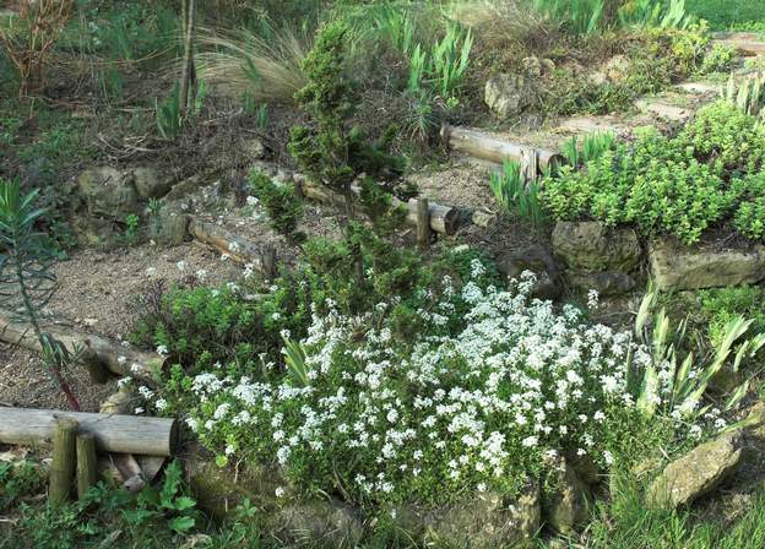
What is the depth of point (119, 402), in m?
4.914
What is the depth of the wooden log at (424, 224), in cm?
629.9
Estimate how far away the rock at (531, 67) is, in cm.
828.9
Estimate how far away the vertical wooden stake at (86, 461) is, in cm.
445.3
